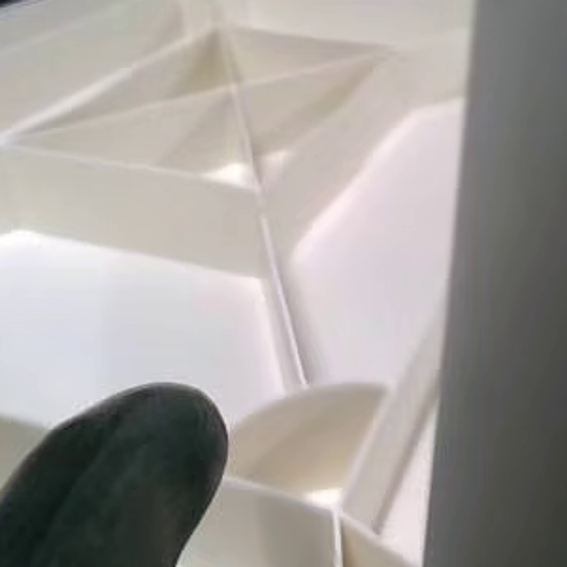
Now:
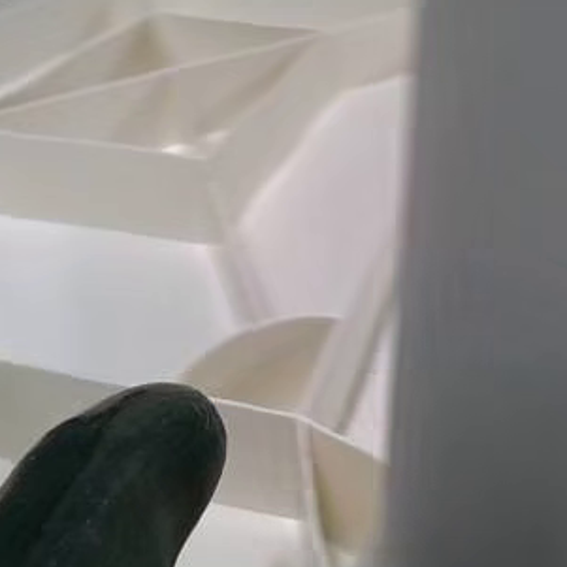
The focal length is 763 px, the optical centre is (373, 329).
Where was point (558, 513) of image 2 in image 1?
out of view
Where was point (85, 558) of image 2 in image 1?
on the gripper
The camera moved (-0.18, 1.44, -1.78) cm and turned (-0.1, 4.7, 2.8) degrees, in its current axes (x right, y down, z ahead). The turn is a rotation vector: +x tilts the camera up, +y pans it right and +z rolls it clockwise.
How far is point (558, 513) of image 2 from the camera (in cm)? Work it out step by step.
In image 1: out of view, so can't triangulate
Depth ~ 6.6 cm
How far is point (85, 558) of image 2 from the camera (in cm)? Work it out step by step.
In image 1: it moves with the camera, so can't triangulate
Depth ~ 6.4 cm
